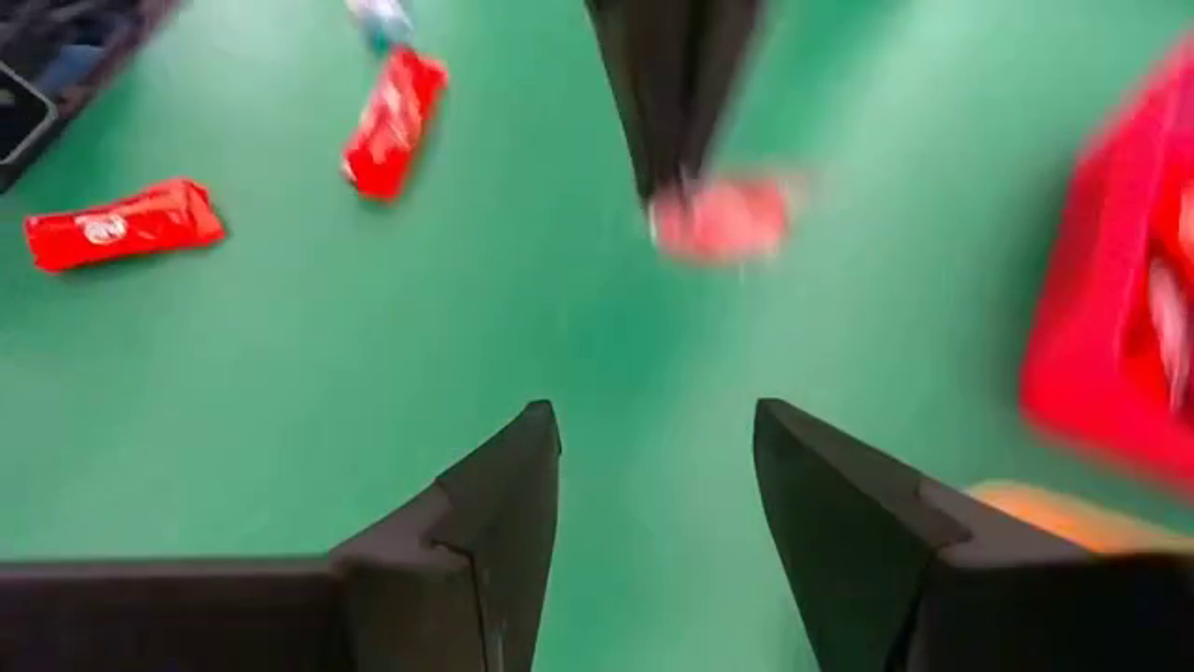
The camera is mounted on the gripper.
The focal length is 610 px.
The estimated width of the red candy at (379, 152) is three centimetres.
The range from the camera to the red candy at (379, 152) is thirty-one centimetres.
